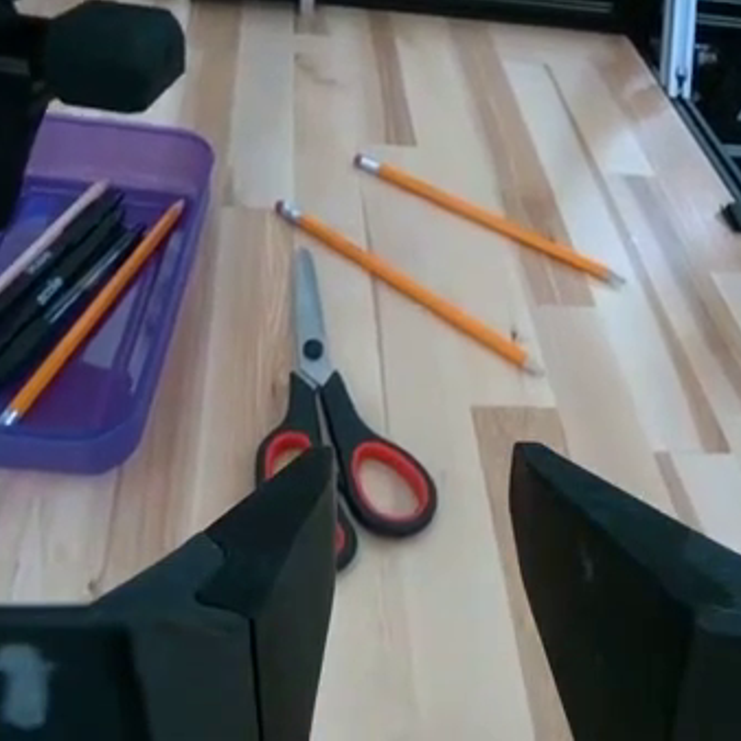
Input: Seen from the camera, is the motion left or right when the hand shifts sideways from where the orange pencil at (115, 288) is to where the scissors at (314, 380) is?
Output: Right.
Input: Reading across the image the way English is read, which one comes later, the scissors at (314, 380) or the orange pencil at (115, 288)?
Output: The scissors.
